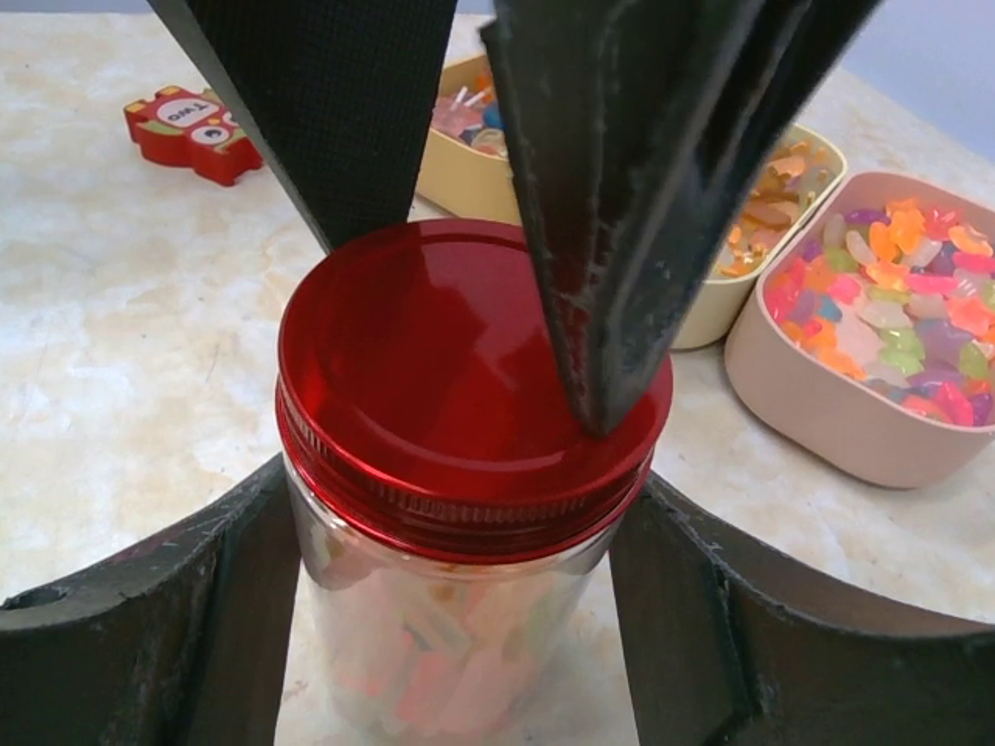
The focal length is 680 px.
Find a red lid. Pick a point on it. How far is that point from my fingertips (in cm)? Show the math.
Where the fingertips would meet: pixel (462, 470), depth ≈ 14.9 cm
Red lid: pixel (440, 449), depth ≈ 8.9 cm
Ahead = object depth − fingertip depth = 8.9 − 14.9 = -6.0 cm
Right of the fingertips ≈ -0.1 cm
Down from the fingertips ≈ -1.1 cm
Total distance = √(ahead² + right² + down²) = √((-6.0)² + (-0.1)² + (-1.1)²) = 6.1 cm
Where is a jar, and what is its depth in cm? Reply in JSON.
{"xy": [464, 498], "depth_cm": 8.5}
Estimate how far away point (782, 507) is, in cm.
24.5
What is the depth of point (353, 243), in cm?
11.4
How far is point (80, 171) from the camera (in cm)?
33.0
